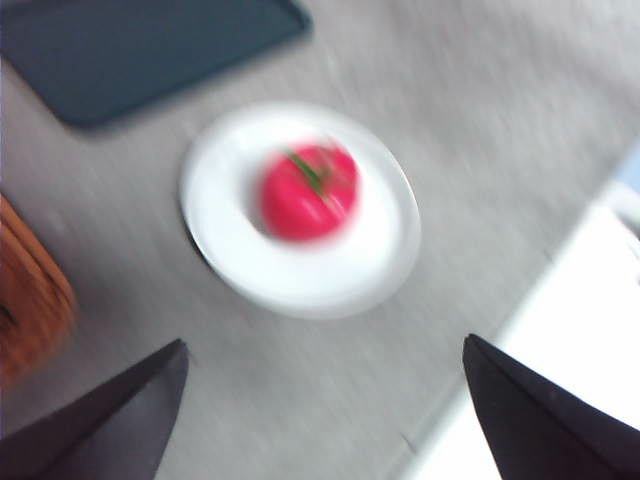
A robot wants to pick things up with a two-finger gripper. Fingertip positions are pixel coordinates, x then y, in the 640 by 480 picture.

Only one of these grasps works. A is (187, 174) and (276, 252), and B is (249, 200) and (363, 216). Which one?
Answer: B

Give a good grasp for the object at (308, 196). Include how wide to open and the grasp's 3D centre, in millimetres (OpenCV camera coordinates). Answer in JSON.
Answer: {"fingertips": [[253, 175], [361, 223]], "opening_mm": 90, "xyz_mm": [-15, -31, 348]}

